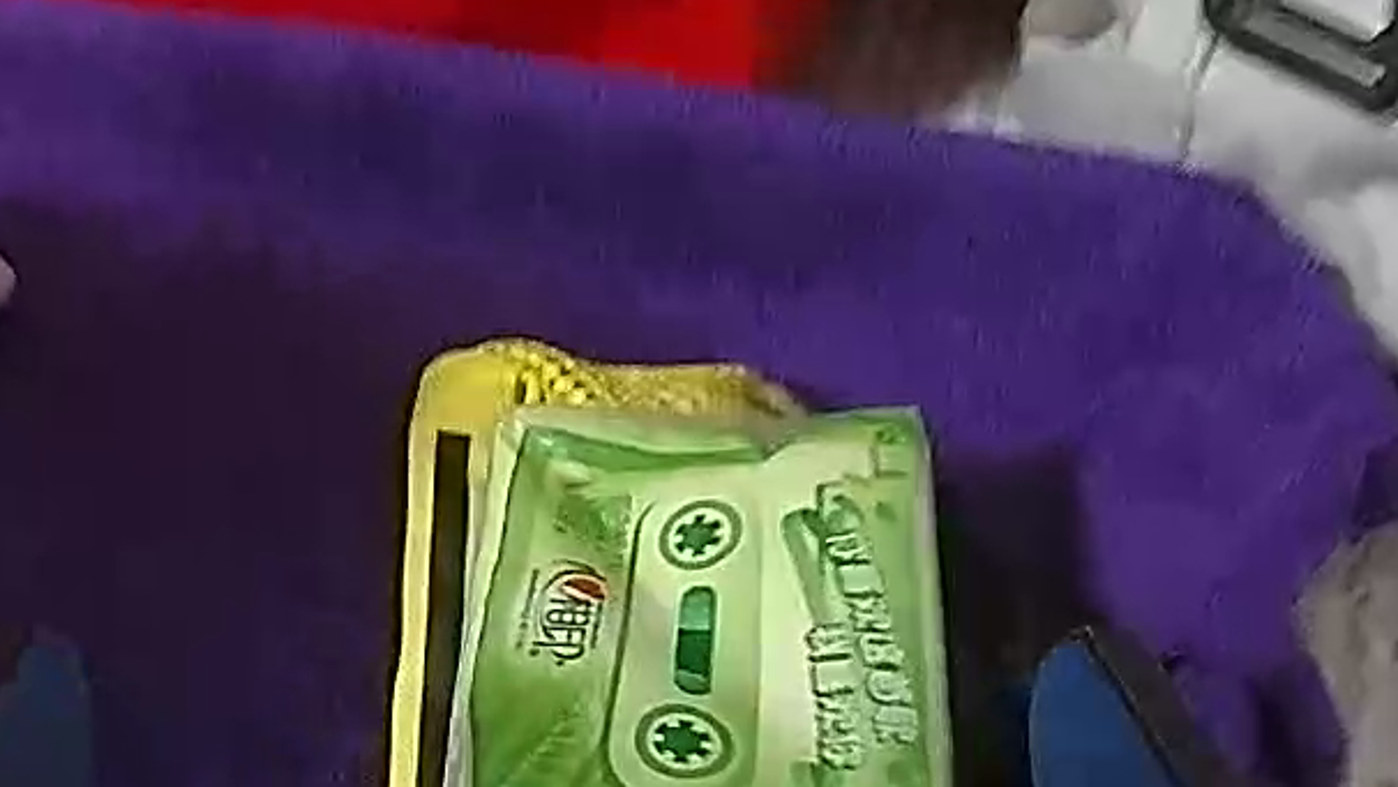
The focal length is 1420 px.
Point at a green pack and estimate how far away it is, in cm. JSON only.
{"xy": [704, 702], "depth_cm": 14.3}
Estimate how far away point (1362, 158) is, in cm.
17.9
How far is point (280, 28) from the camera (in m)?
0.26
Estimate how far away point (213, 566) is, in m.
0.22
